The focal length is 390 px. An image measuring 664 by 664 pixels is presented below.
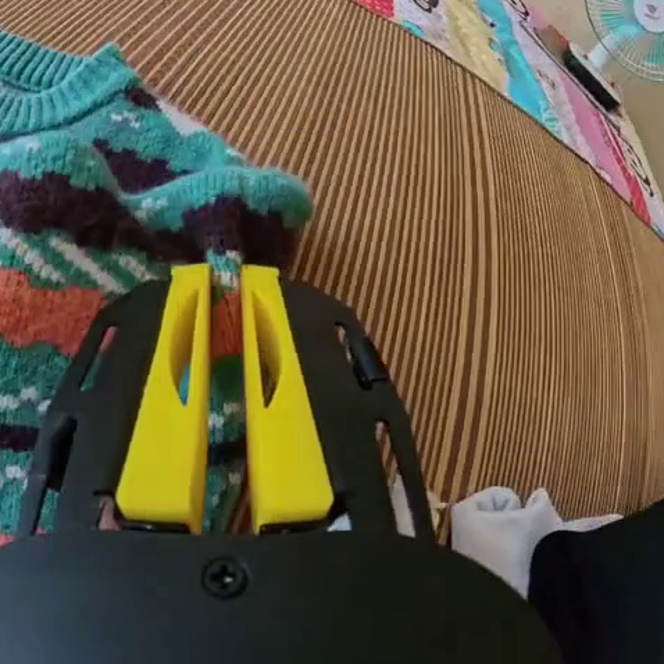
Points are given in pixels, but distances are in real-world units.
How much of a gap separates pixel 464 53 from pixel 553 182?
231 mm

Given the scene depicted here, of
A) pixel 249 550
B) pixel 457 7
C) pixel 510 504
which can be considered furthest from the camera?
pixel 457 7

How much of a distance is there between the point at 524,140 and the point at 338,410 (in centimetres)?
53.2

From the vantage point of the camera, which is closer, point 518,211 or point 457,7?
point 518,211

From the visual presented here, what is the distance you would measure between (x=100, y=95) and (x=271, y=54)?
0.580 feet

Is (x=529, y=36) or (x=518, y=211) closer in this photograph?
(x=518, y=211)

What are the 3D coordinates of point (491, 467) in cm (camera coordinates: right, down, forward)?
(12.1, 10.0, 27.9)

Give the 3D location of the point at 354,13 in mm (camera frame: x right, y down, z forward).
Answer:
(53, -382, 384)

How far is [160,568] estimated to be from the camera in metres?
0.046

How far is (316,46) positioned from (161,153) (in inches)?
9.20

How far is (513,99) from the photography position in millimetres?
499

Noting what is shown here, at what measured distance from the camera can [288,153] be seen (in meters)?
0.261

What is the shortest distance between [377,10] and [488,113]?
203mm

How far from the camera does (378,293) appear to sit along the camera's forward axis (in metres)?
0.262

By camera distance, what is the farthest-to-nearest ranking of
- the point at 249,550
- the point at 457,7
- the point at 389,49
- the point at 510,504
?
the point at 457,7 > the point at 389,49 > the point at 510,504 > the point at 249,550

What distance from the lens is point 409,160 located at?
0.325 m

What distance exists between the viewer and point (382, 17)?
0.410m

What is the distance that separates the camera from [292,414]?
0.079 metres

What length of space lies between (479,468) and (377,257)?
0.168 meters

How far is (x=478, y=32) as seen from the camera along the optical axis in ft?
1.835

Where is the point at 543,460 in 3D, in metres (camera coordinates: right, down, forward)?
(0.185, 0.111, 0.312)

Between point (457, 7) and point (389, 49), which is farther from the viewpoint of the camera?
point (457, 7)

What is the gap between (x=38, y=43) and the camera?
181 millimetres
